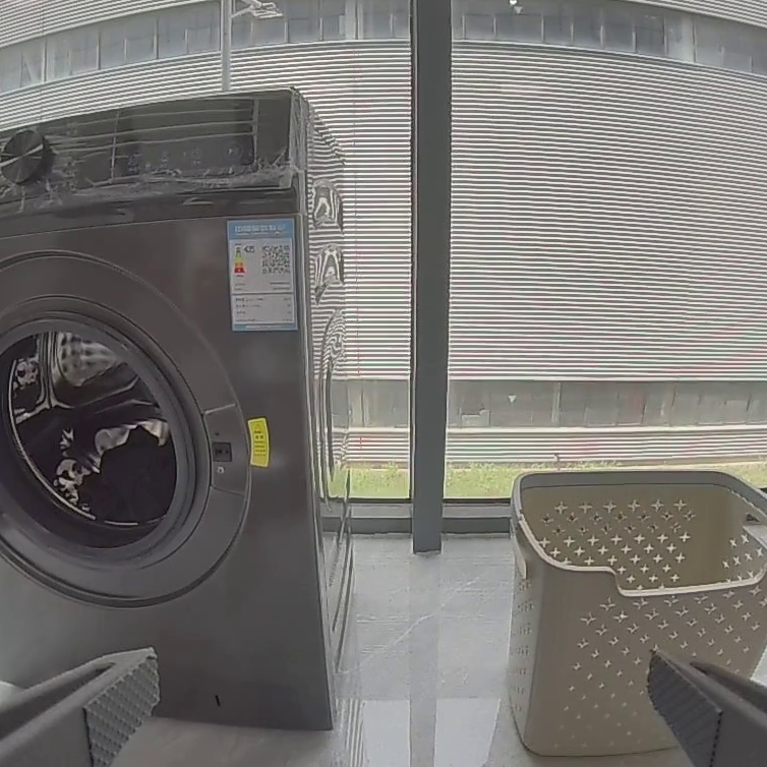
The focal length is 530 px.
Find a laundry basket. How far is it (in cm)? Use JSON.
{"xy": [635, 568], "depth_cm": 78.9}
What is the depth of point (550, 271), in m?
1.104
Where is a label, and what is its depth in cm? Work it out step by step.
Pixel: (255, 242)
Edge pixels: (260, 218), (264, 329)
Size in pixels = √((264 − 260)² + (329 − 218)²) = 111 px
Physical size ≈ 10.8 cm
Distance from the camera = focal length × physical size / size in pixels = 530 × 10.8 / 111 = 51.6 cm
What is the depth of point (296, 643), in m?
0.628
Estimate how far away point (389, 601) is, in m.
1.000
